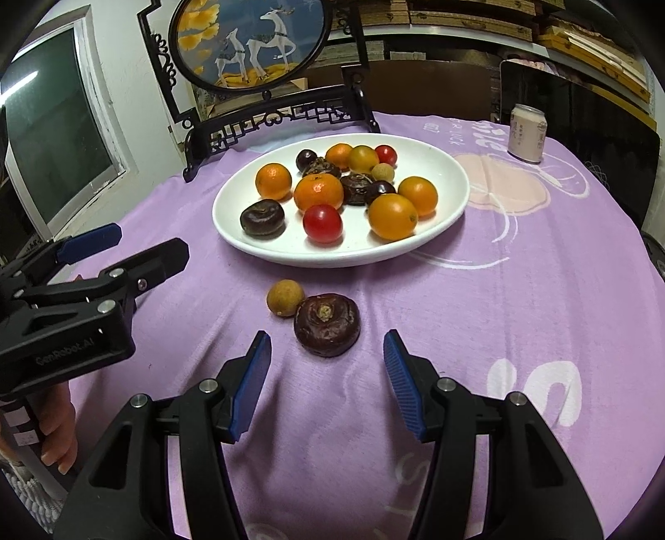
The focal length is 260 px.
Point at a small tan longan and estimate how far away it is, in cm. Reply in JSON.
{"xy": [285, 297], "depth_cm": 16.0}
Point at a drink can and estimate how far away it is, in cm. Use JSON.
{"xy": [527, 133], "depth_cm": 25.9}
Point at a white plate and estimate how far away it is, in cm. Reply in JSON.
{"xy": [361, 253], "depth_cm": 15.1}
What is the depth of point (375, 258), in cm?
15.6
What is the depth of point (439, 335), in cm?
14.3
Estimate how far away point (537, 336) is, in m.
0.12
